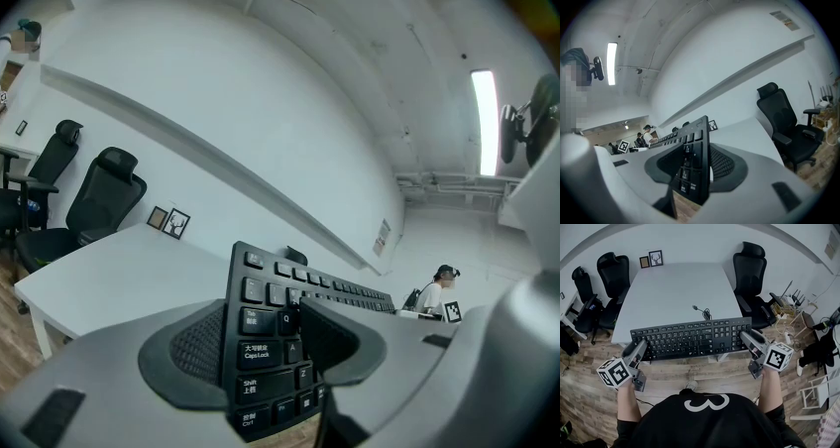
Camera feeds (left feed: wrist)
The keyboard @ <265, 322> lies at roughly 8 cm from the camera.
The point at <264, 309> lies at roughly 9 cm from the camera.
The point at <243, 366> lies at roughly 6 cm from the camera.
The point at <336, 285> lies at roughly 13 cm from the camera.
The point at <239, 299> lies at roughly 8 cm from the camera.
The point at <242, 280> lies at roughly 9 cm from the camera.
The point at <262, 366> is at a depth of 7 cm.
